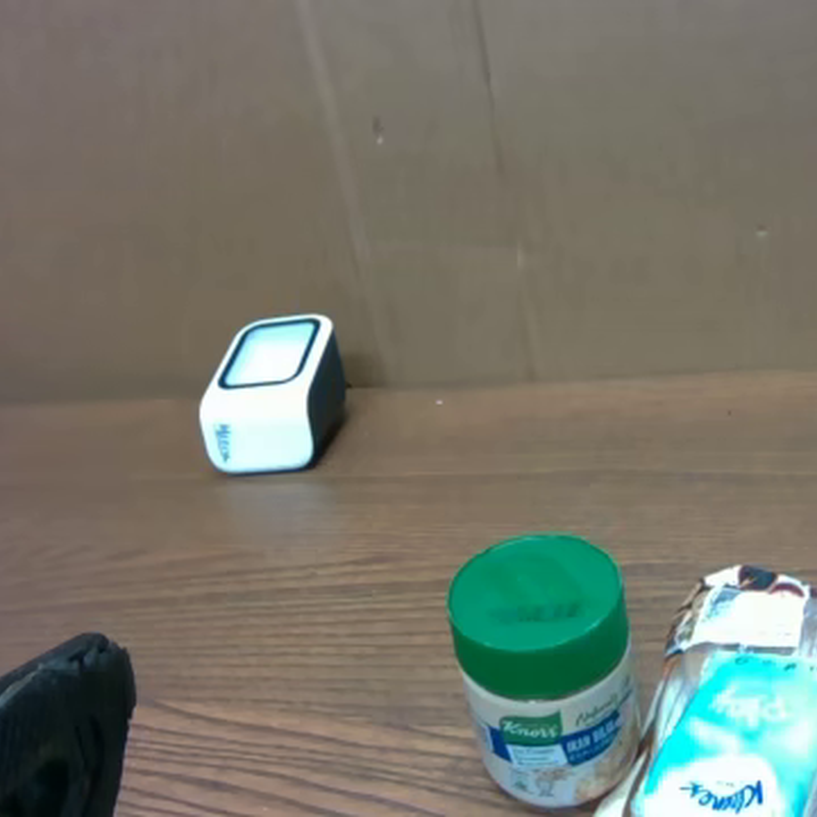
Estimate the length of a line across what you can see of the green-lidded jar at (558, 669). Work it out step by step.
Physical size ≈ 5.9 cm
Edges: (465, 681), (631, 660)
Size in the image = √((631 - 465)² + (681 - 660)²) = 167 px
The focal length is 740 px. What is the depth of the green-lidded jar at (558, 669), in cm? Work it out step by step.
Distance from the camera = focal length × physical size / size in the image = 740 × 5.9 / 167 = 26.1 cm
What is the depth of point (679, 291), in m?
0.599
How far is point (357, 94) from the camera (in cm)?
59.2
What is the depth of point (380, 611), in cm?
40.1
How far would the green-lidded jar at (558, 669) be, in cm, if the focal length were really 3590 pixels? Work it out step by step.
Distance from the camera = focal length × physical size / size in the image = 3590 × 5.9 / 167 = 126.8 cm
